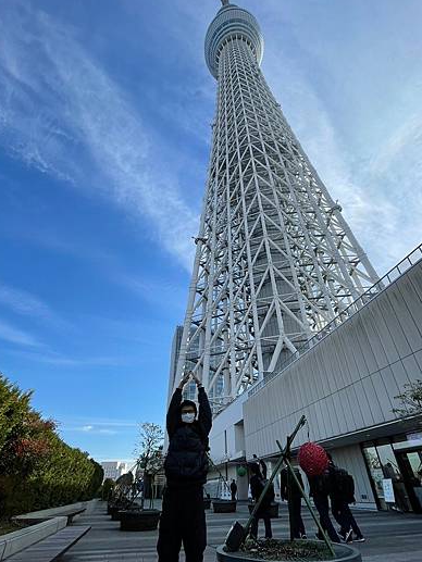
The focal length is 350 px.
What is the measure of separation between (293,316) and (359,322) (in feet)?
60.1

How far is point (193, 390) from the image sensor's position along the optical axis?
54.8 metres

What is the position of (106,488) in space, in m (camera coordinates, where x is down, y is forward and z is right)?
(28.85, 48.12, -14.53)

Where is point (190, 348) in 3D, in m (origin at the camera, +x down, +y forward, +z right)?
(9.70, 50.52, -2.83)

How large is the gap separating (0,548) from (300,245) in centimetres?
3873

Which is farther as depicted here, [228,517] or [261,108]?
[261,108]

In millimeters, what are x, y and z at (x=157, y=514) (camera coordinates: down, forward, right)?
(6871, 10132, -1572)

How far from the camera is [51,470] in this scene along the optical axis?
47.5 feet

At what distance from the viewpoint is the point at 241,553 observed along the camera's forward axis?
3.02m

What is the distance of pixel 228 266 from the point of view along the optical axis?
42.9 meters

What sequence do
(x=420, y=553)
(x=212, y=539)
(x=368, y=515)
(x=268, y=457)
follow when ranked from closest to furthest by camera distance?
1. (x=420, y=553)
2. (x=212, y=539)
3. (x=368, y=515)
4. (x=268, y=457)

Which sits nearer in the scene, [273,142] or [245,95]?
[273,142]

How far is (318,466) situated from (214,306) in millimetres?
38419

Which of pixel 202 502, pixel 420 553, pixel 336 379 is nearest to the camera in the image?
pixel 202 502

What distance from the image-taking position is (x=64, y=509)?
48.1 ft

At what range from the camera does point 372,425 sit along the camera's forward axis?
12.8 m

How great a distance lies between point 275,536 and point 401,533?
2.91m

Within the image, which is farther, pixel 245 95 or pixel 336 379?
pixel 245 95

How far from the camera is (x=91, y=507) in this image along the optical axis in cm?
2478

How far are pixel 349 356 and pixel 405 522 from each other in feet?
20.2

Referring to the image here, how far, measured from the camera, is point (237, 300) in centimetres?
4206

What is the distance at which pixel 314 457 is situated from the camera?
3.76 meters

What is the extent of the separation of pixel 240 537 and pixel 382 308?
12.0 meters
